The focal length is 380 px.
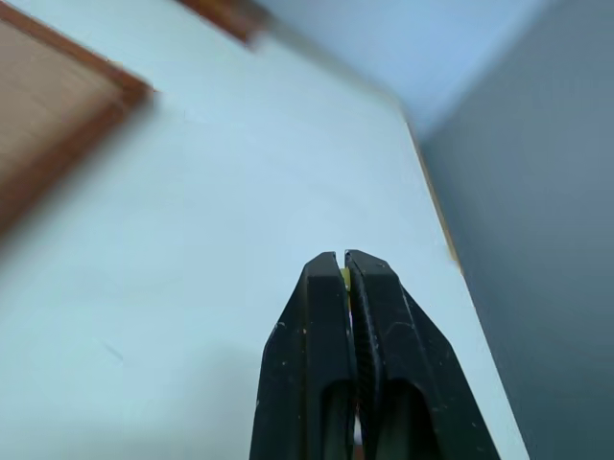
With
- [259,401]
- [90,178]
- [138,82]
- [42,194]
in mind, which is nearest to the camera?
[259,401]

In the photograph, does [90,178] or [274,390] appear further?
[90,178]

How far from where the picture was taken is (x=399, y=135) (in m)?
0.547

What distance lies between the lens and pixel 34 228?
15.5 cm

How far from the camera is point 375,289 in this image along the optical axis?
0.074 m

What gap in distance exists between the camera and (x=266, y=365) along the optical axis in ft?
0.206

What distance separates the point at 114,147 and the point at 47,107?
0.037 metres

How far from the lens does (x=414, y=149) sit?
54.5 cm

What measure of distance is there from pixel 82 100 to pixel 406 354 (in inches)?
9.06

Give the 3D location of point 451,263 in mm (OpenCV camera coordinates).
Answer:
(144, 31, 361)

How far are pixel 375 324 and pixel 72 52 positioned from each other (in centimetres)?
26.7

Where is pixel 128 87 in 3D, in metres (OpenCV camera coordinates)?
(-0.113, -0.093, 0.242)

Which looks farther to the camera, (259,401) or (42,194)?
(42,194)

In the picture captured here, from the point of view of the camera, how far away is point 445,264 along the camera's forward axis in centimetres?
35.2

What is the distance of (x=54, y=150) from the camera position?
6.95 inches

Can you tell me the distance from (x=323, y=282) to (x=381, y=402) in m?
0.025

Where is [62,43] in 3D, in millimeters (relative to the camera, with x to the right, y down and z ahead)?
(-153, -120, 237)

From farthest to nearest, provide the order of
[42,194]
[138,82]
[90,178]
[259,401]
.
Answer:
[138,82]
[90,178]
[42,194]
[259,401]

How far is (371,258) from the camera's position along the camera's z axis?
0.089m

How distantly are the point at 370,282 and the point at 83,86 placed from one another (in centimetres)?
22.8

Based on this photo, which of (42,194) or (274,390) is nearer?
(274,390)

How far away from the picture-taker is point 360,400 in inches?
2.60
